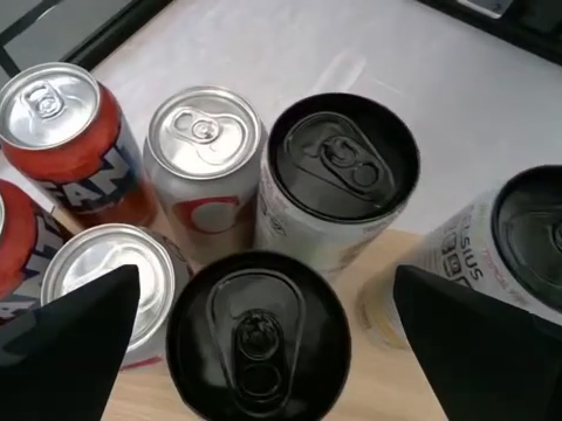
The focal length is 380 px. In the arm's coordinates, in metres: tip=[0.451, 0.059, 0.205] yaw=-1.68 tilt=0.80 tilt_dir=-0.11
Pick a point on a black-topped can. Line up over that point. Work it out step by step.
Black-topped can: pixel (255, 339)
Where the gripper would land: (261, 290)
Gap right in the image ≈ -0.002 m
Gap up in the image ≈ -0.014 m
Image right, in the arm's axes = (cos(yaw), sin(yaw)) = (cos(-1.68), sin(-1.68)) = (-0.109, -0.994)
Image up, in the arm's axes = (-sin(yaw), cos(yaw)) = (0.994, -0.109)
Move = gap right × image right + gap up × image up = -0.002 × (-0.109, -0.994) + (-0.014) × (0.994, -0.109) = (-0.014, 0.004) m
New position = tip + move = (0.451, 0.059) + (-0.014, 0.004) = (0.437, 0.063) m
Length of the move = √((-0.014)² + 0.004²) = 0.015 m
Lined up before the move (within 0.02 m)? 0.015 < 0.02, so yes
